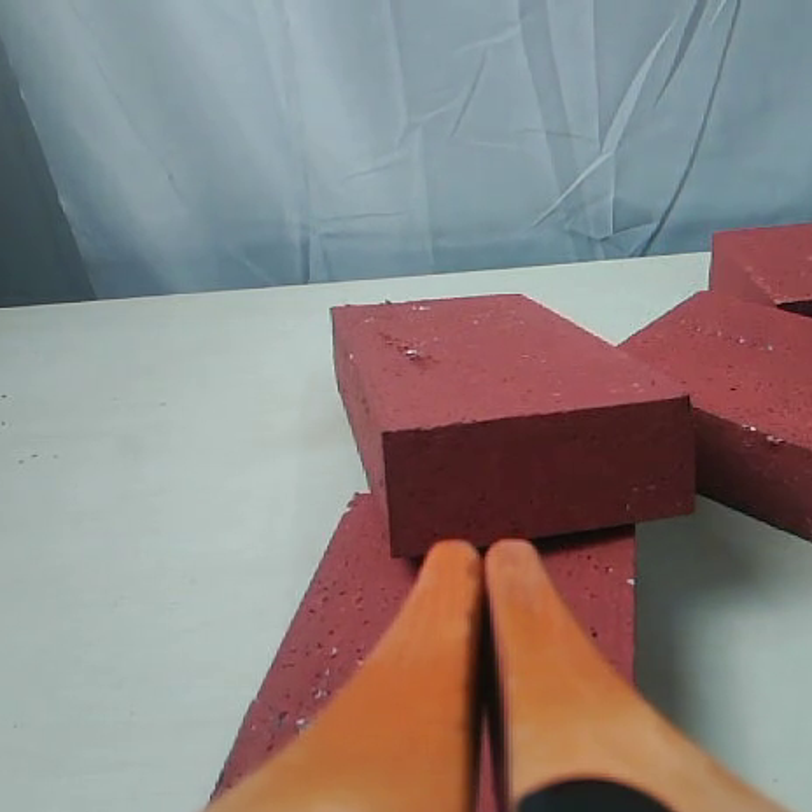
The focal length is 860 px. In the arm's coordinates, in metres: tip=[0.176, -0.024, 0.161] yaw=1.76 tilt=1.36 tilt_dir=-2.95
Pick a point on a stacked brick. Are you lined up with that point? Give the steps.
Stacked brick: pixel (503, 412)
Going straight down, the gripper lands: below the image
Offset right in the image ≈ 0.007 m
Offset up in the image ≈ 0.149 m
Image right, in the arm's axes = (cos(yaw), sin(yaw)) = (cos(1.76), sin(1.76)) = (-0.188, 0.982)
Image up, in the arm's axes = (-sin(yaw), cos(yaw)) = (-0.982, -0.188)
Move = offset right × image right + offset up × image up = 0.007 × (-0.188, 0.982) + 0.149 × (-0.982, -0.188) = (-0.148, -0.021) m
Target = tip + move = (0.176, -0.024) + (-0.148, -0.021) = (0.028, -0.045) m
Length of the move = √((-0.148)² + (-0.021)²) = 0.149 m
Lined up (within 0.02 m)? 0.149 ≥ 0.02, so no
